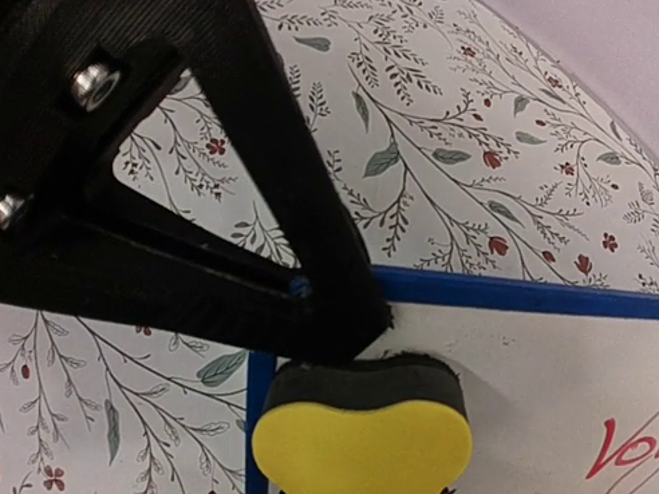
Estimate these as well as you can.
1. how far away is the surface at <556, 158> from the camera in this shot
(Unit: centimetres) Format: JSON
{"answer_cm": 34.1}
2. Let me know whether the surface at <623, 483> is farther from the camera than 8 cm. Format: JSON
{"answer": true}
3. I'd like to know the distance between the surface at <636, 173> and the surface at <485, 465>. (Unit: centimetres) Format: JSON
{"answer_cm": 37.4}
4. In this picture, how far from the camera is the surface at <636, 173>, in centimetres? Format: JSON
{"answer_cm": 35.5}
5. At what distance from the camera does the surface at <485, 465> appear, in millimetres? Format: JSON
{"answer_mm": 103}
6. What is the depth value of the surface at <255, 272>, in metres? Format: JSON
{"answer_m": 0.085}
